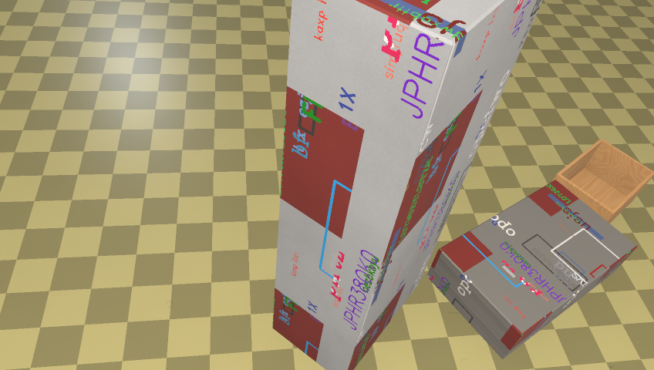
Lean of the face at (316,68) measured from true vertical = 0°
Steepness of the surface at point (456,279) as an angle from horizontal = 90°
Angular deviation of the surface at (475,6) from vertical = 90°
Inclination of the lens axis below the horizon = 48°
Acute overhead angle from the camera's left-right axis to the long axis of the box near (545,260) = 35°
